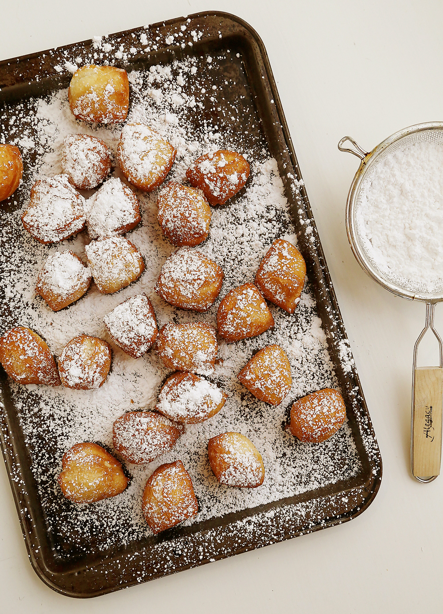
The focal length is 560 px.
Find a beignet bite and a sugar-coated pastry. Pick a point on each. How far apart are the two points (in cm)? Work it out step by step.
Beignet bite: at (168, 497), depth ≈ 45.3 cm
Sugar-coated pastry: at (282, 275), depth ≈ 45.9 cm
Gap across the image ≈ 20.1 cm
Depth gap = 45.9 - 45.3 = 0.6 cm
Total distance = √(gap across the image² + depth gap²) = √(20.1² + 0.6²) = 20.1 cm
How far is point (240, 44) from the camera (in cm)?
48.4
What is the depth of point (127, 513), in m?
0.48
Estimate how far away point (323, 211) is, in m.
0.50
